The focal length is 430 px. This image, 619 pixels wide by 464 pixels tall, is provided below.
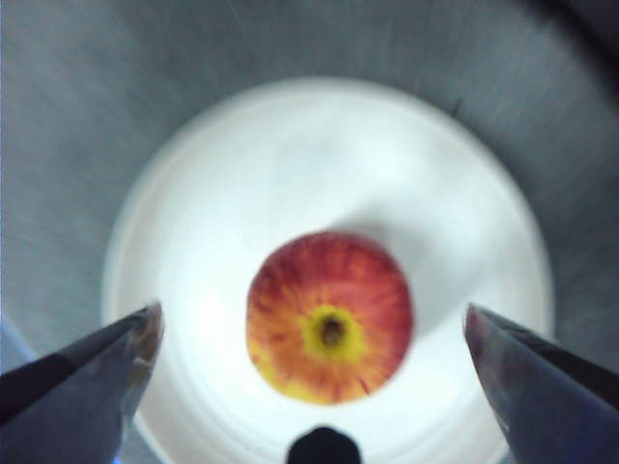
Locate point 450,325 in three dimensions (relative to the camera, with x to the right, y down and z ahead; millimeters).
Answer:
(64, 45, 210)

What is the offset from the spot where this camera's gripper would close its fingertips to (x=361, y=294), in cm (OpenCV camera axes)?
(1.5, -0.4, 1.6)

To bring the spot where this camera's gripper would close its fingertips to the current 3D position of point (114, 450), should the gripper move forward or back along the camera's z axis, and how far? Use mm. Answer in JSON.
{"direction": "back", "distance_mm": 28}

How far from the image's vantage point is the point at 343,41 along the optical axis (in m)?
0.218

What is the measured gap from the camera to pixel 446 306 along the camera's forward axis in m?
0.211

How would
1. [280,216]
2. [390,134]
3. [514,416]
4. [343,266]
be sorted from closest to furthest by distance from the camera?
[514,416] < [343,266] < [390,134] < [280,216]

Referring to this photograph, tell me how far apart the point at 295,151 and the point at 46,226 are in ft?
0.466

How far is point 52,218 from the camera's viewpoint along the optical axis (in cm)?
23.6

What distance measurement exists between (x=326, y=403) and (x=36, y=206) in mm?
189

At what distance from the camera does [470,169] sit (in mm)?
188

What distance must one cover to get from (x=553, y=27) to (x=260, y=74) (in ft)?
0.466

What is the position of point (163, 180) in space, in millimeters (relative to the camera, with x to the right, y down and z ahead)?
(-71, -23, 203)

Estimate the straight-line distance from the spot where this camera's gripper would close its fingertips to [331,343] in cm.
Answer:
2.9

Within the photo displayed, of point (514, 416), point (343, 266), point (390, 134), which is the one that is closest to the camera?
point (514, 416)

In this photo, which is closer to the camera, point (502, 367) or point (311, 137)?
point (502, 367)

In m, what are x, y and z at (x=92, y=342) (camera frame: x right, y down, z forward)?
(-0.052, 0.026, 0.102)

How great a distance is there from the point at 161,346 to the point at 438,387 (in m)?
0.138

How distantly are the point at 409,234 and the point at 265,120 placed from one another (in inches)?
3.47

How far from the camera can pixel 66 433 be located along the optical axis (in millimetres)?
87

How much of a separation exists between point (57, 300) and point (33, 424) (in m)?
0.182

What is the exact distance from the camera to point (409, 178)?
204mm

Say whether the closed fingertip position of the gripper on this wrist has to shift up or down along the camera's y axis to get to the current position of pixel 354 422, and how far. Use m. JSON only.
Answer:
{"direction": "down", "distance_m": 0.068}

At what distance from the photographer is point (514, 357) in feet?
0.352

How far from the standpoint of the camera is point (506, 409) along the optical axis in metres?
0.112

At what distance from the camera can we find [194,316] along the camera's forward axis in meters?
0.222

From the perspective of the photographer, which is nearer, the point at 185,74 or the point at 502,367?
the point at 502,367

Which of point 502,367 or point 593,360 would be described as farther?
point 593,360
